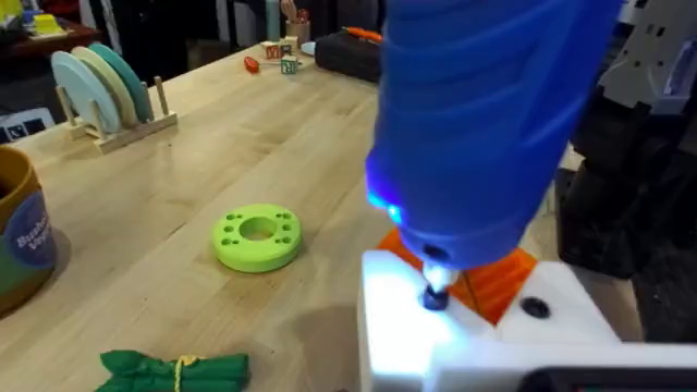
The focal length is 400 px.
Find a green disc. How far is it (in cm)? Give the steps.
Position in the image: (257, 234)
Edges: (212, 239), (301, 239)
Size in pixels = 301 - 212 = 89 px
True size ≈ 8.5 cm
Depth = focal length * true size / size in pixels = 400 * 8.5 / 89 = 38.2 cm
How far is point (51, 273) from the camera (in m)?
0.360
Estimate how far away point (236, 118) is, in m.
0.650
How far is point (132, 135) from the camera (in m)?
0.559
